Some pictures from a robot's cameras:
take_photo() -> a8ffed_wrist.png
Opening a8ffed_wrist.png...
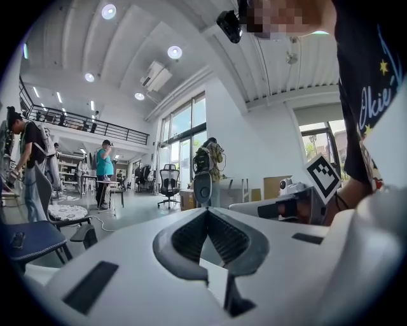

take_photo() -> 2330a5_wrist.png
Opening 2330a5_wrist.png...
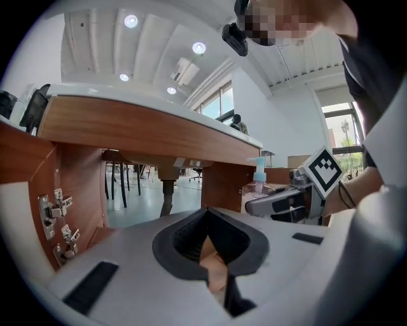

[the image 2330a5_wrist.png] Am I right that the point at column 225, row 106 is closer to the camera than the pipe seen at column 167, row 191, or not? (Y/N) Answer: N.
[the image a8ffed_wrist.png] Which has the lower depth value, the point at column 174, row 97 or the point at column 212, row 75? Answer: The point at column 212, row 75.
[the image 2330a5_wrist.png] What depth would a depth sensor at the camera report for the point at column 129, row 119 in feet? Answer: 0.4 ft.
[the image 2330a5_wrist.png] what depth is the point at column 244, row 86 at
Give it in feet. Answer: 8.5 ft.
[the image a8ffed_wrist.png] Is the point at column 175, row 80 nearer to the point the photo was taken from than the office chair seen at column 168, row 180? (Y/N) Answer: N.
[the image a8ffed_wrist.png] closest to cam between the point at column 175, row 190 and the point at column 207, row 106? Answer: The point at column 175, row 190.
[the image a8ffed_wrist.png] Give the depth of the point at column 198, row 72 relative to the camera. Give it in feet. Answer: 9.6 ft.
